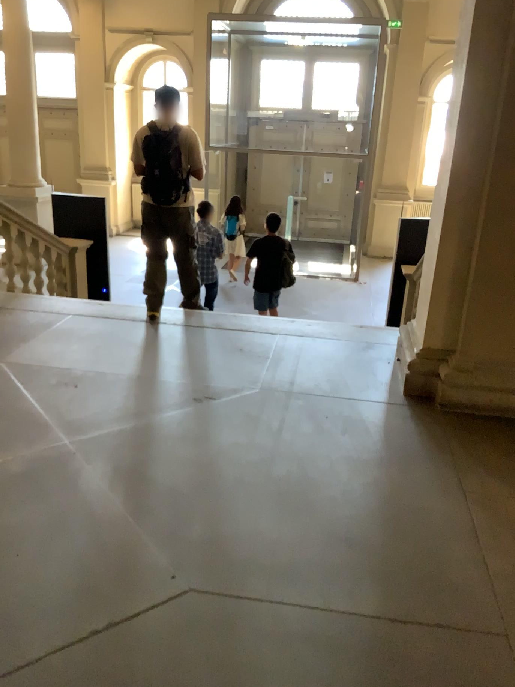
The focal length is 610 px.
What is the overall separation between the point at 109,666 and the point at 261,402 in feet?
6.00

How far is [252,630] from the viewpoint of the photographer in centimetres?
188

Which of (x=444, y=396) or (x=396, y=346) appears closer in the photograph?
(x=444, y=396)

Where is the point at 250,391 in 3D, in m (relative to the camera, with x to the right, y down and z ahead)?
(-0.04, 0.28, 3.53)

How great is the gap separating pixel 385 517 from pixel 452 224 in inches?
65.5

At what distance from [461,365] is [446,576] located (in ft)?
5.03

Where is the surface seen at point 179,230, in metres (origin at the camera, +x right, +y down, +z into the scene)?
(-0.60, -0.88, 4.70)

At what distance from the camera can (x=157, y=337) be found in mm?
4293

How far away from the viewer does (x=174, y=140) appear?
14.5 ft

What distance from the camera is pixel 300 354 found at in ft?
13.5

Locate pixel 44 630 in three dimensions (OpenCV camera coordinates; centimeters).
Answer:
(-64, 86, 183)

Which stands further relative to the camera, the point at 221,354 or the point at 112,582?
the point at 221,354

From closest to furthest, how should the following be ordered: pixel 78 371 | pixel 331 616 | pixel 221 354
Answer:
pixel 331 616 → pixel 78 371 → pixel 221 354

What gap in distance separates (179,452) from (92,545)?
2.39ft

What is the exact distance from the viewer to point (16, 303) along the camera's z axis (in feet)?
16.3

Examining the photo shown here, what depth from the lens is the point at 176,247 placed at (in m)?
4.75

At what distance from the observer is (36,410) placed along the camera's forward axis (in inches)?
124

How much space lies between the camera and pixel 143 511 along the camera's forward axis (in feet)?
7.91

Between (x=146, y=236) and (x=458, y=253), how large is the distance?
2.46 m

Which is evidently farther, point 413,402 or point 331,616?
point 413,402

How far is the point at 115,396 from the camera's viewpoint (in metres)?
3.36

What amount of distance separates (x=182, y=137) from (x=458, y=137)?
83.3 inches

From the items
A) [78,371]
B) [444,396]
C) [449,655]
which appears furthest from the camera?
[78,371]
